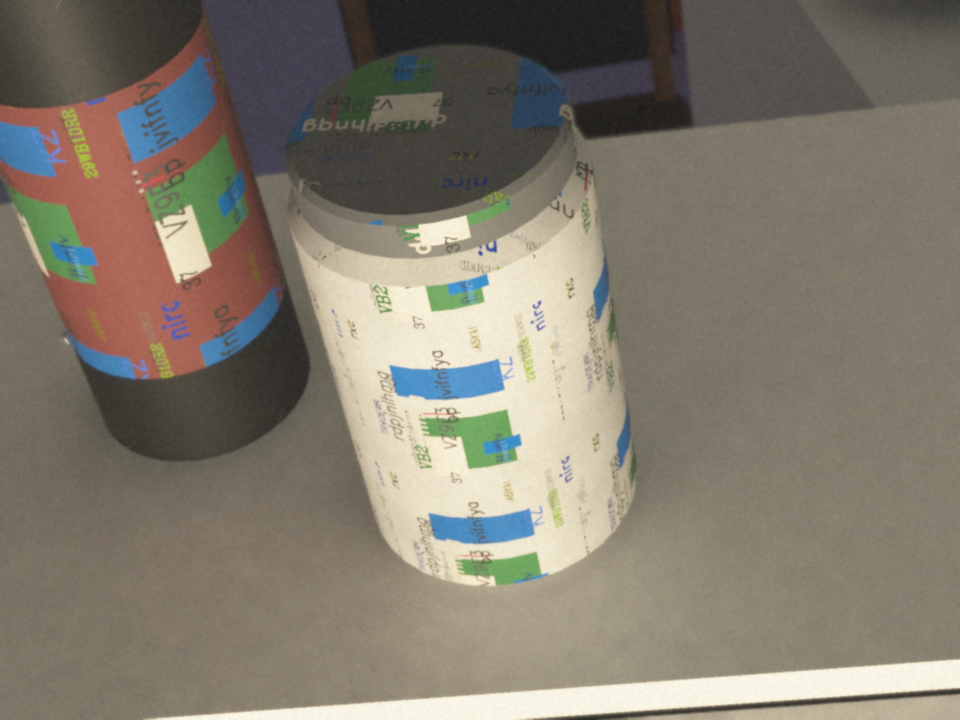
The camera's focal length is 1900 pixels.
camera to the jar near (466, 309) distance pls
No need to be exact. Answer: Around 50 cm
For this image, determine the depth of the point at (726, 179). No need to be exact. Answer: Around 71 cm
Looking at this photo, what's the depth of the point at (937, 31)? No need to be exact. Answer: Around 89 cm
